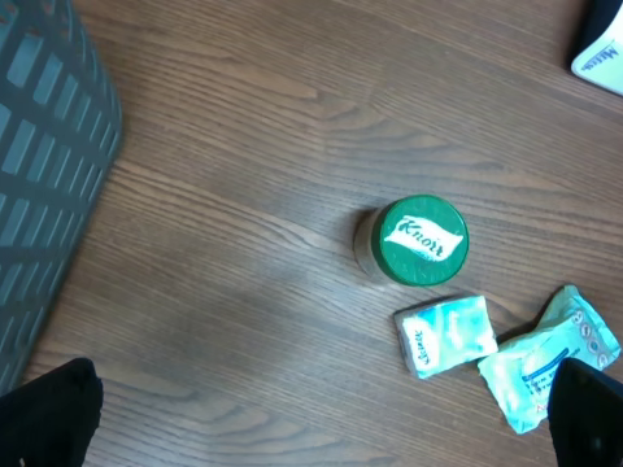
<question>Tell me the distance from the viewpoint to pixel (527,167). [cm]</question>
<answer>40.2 cm.</answer>
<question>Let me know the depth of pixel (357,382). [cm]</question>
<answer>36.9 cm.</answer>
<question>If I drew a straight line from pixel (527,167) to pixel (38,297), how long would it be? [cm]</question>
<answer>42.5 cm.</answer>
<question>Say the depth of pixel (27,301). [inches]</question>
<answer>10.7 in.</answer>
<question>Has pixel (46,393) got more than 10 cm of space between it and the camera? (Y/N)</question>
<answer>N.</answer>
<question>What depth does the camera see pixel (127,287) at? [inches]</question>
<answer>13.9 in.</answer>
